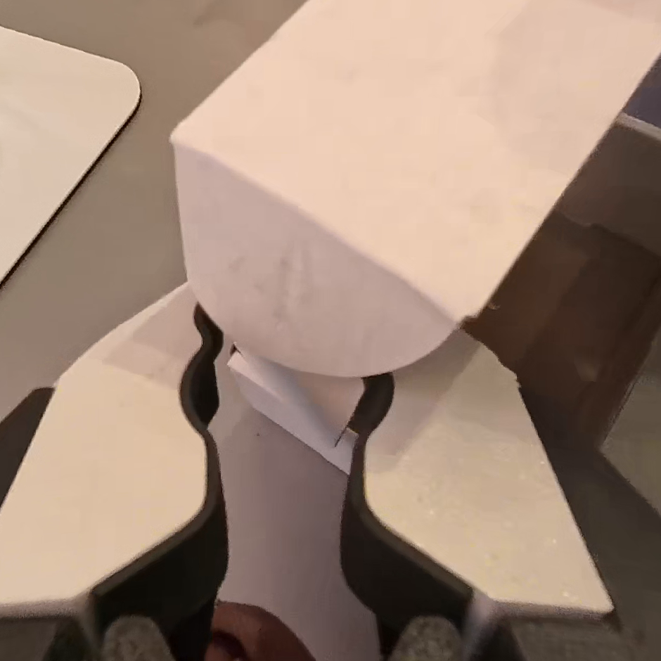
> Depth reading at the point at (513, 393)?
4 inches
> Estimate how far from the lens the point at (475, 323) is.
9 inches
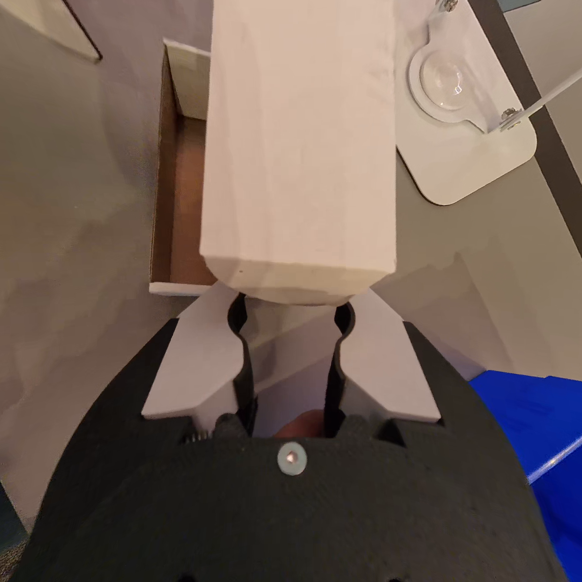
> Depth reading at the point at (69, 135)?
8 inches
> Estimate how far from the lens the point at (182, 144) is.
8 inches
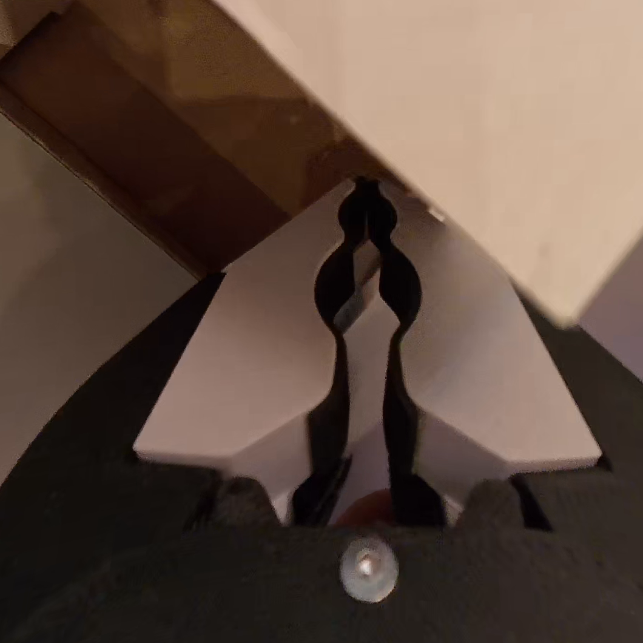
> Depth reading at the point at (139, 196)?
7 inches
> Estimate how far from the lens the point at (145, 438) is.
3 inches
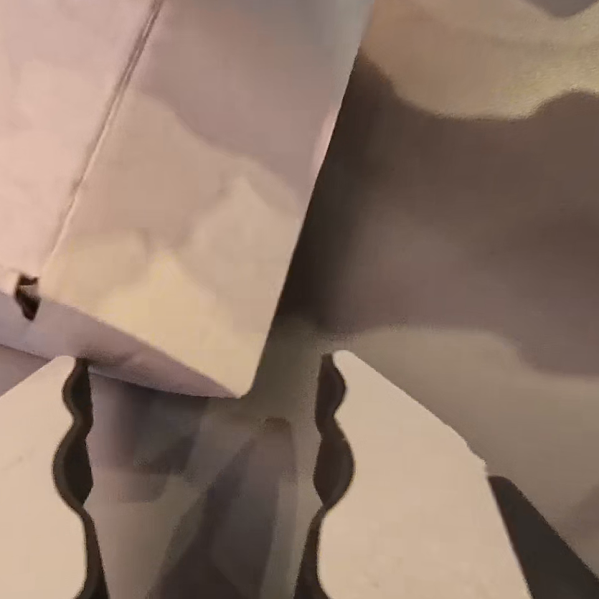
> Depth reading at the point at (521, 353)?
7 inches
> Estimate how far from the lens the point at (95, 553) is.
3 inches
